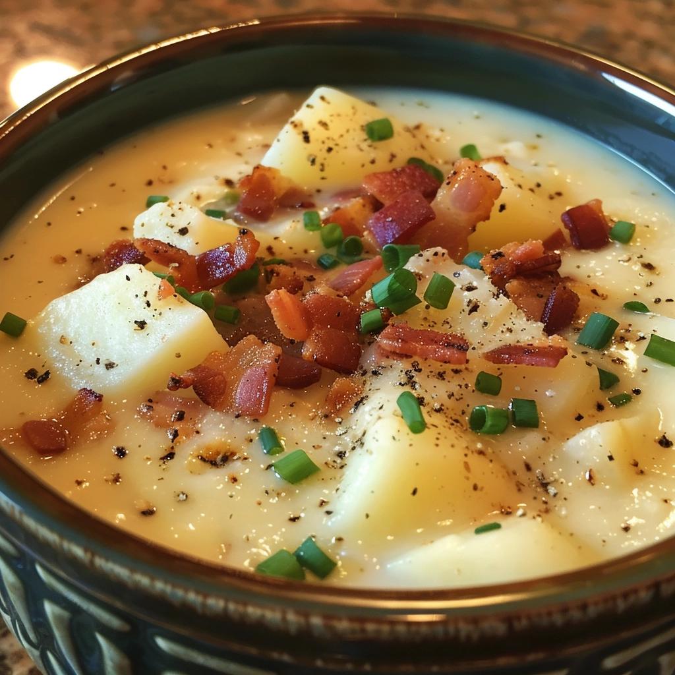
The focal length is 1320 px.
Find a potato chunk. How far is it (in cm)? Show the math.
Position in the image: (122, 335)
Endpoints: (37, 335), (219, 335)
Span in the image = 219 - 37 = 182 px
Actual span ≈ 3.4 cm
Depth = focal length * actual span / span in the image = 1320 * 3.4 / 182 = 24.7 cm
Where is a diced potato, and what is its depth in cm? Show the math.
Position in the image: (493, 556)
Endpoints: (385, 572), (592, 550)
Span in the image = sqrt((592 - 385)^2 + (572 - 550)^2) = 208 px
Actual span ≈ 3.3 cm
Depth = focal length * actual span / span in the image = 1320 * 3.3 / 208 = 20.9 cm
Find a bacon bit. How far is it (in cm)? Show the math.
Position in the image: (460, 208)
Endpoints: (429, 248), (482, 167)
Span in the image = sqrt((482 - 429)^2 + (248 - 167)^2) = 97 px
Actual span ≈ 2.0 cm
Depth = focal length * actual span / span in the image = 1320 * 2.0 / 97 = 27.2 cm
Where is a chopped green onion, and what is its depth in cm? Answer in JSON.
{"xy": [281, 566], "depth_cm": 21.0}
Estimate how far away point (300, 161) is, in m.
0.295
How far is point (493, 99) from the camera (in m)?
0.328
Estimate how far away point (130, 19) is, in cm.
41.4
